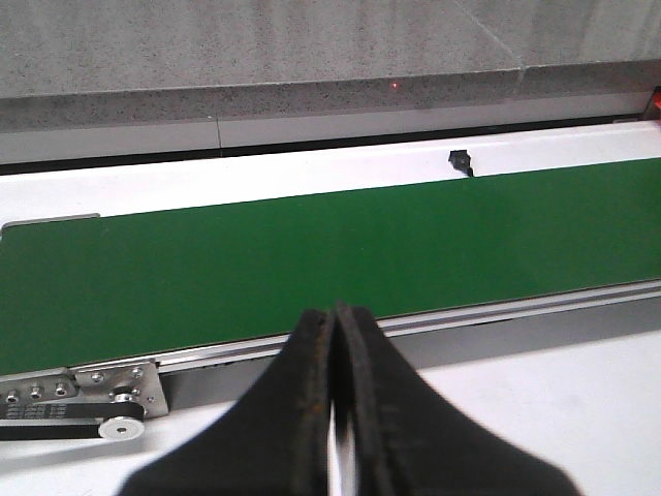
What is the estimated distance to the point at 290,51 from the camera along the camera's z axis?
63.6 cm

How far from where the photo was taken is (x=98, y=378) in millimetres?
331

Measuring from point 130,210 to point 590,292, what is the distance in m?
0.45

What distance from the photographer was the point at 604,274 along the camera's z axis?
1.298 feet

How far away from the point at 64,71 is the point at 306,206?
33.9 centimetres

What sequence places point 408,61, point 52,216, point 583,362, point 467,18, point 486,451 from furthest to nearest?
point 467,18 → point 408,61 → point 52,216 → point 583,362 → point 486,451

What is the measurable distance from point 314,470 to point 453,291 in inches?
13.11

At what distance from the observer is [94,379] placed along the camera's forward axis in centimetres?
33.0

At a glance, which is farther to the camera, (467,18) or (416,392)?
(467,18)

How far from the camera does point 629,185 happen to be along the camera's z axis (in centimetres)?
48.2

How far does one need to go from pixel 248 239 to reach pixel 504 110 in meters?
0.42

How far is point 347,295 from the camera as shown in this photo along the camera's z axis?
377mm

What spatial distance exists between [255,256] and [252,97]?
24.5 centimetres

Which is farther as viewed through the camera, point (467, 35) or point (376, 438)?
point (467, 35)

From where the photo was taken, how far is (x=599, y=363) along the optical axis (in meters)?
0.42

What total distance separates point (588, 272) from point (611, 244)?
4.5 centimetres

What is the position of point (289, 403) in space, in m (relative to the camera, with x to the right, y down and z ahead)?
(-0.006, 0.027, 0.076)

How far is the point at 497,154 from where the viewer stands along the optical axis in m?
0.65

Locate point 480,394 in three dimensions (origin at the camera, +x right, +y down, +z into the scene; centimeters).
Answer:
(11.6, 13.1, 39.6)

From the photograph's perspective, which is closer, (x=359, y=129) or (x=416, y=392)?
(x=416, y=392)

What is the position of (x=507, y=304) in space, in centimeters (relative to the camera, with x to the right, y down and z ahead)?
(13.1, 5.9, 37.7)

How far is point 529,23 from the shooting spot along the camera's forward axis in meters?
0.73

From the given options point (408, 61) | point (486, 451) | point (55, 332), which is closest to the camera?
point (486, 451)
